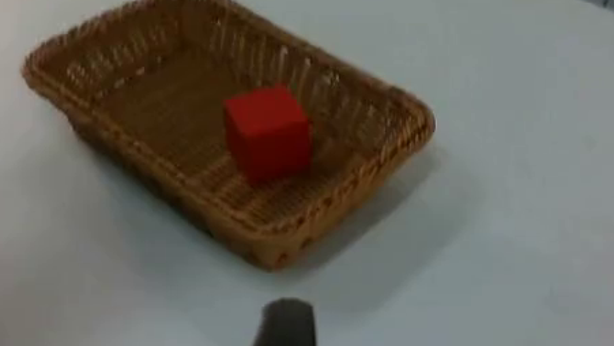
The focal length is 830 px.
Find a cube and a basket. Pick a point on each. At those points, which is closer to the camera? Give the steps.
Cube: at (268, 132), depth ≈ 57.8 cm
Basket: at (100, 29), depth ≈ 69.7 cm
Comparison: 57.8 < 69.7
Closer: cube
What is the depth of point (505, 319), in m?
0.532
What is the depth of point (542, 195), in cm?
61.9
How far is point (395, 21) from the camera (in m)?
0.809
